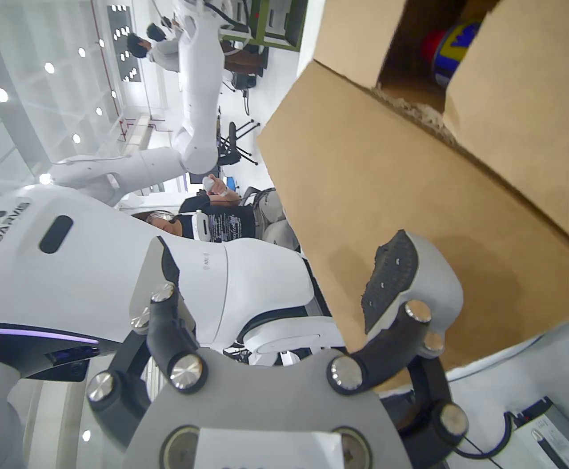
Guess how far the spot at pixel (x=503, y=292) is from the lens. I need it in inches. About 3.6 in.
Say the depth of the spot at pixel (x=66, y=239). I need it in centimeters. About 29.5 cm.
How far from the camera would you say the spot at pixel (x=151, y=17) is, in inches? About 174.9 in.
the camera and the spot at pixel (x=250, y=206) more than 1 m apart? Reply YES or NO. YES.
